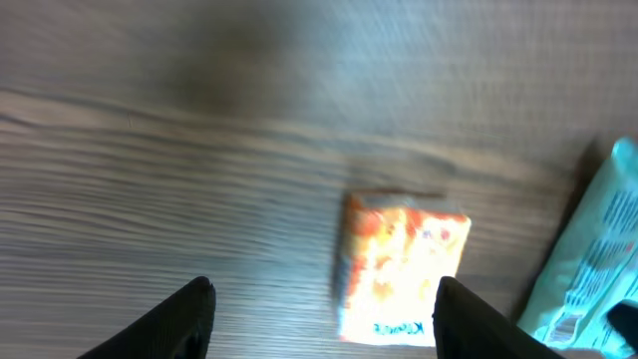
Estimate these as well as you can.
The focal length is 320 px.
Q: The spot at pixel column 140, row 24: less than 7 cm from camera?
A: No.
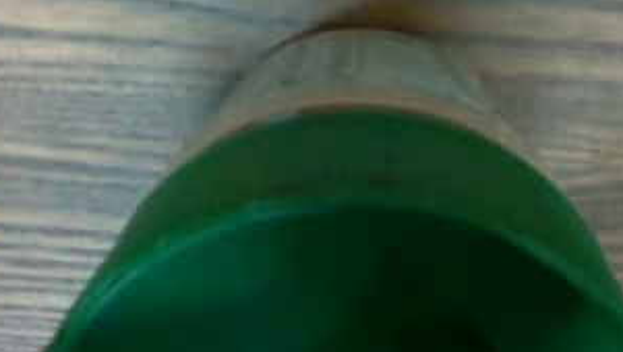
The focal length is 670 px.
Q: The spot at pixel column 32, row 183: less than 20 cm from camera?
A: Yes.
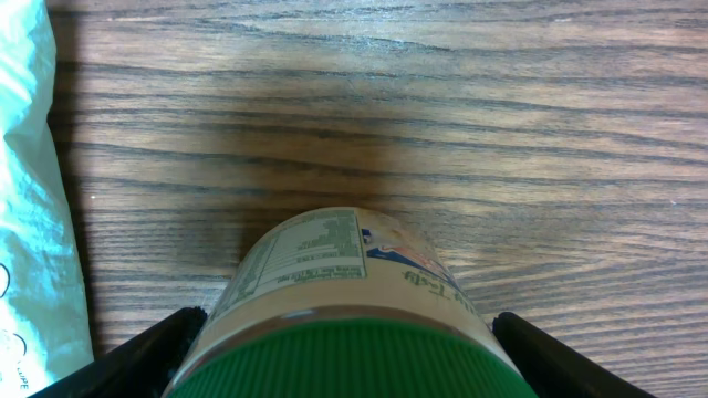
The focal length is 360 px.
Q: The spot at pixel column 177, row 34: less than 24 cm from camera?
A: Yes.
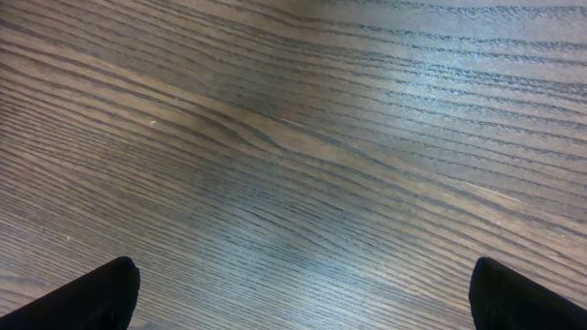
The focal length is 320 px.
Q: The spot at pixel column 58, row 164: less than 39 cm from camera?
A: Yes.
